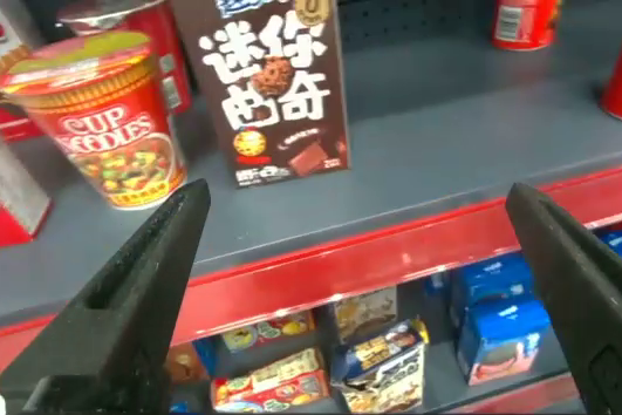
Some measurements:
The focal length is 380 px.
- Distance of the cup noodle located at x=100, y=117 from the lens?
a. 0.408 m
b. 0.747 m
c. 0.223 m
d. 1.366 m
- c. 0.223 m
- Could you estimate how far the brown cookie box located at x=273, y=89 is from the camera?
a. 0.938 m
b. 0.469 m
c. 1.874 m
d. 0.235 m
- d. 0.235 m
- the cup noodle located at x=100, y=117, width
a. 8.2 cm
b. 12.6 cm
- a. 8.2 cm
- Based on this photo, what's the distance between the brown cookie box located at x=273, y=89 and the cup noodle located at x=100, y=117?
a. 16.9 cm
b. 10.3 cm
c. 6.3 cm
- b. 10.3 cm
